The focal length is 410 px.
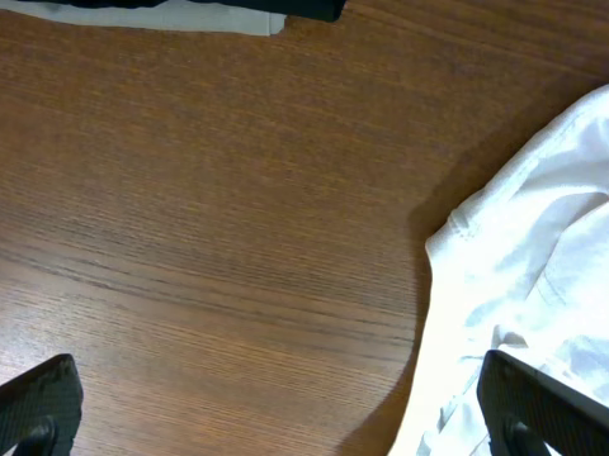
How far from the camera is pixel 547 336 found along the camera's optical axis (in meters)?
0.230

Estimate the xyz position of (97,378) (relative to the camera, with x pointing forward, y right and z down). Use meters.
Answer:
(0.239, -0.125, 0.090)

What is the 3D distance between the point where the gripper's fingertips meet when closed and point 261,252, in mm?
128

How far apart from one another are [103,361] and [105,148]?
0.125 meters

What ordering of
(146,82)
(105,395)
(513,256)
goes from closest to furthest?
1. (146,82)
2. (513,256)
3. (105,395)

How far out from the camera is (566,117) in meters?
0.200

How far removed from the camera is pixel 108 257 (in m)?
0.220

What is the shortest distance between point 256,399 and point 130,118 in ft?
0.566

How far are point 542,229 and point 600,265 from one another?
1.48 inches

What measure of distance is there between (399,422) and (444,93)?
0.185m

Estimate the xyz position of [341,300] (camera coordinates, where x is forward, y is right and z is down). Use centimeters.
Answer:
(22.6, 2.0, 4.0)

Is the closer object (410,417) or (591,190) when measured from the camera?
(591,190)

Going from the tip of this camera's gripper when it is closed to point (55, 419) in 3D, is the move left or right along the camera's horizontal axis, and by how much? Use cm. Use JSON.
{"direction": "left", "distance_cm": 4.6}

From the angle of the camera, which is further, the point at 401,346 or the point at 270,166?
the point at 401,346

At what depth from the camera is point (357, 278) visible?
0.732 feet

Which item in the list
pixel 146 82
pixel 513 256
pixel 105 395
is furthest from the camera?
pixel 105 395

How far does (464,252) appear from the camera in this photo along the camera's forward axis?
0.220m

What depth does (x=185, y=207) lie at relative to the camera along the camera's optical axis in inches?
8.41

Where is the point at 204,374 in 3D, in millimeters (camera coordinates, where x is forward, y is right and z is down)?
(238, -59, 86)

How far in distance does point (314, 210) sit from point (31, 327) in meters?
0.179

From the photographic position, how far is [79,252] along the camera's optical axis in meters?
0.220

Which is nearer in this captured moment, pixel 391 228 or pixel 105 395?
pixel 391 228

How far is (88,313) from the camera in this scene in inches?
8.99

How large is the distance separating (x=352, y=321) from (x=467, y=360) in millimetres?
69

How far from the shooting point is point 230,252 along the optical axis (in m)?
0.220

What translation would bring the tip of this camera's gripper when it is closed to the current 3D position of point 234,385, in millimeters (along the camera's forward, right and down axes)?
(145, -35, 59)

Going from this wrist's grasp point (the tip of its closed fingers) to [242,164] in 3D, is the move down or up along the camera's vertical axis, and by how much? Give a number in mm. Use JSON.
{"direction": "up", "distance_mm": 66}
